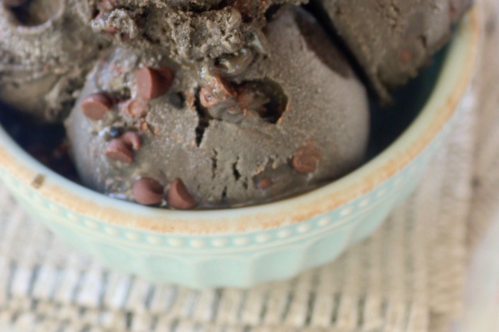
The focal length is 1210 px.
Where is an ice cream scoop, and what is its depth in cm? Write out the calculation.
Pixel: (221, 121)
Opposite edges: (71, 142), (366, 103)
Size in the image = sqrt((366 - 71)**2 + (142 - 103)**2) = 298 px
Real size ~ 6.2 cm
Distance from the camera = focal length * real size / size in the image = 1210 * 6.2 / 298 = 25.2 cm
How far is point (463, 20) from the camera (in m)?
0.28
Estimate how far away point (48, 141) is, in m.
0.28
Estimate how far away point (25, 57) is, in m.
0.26
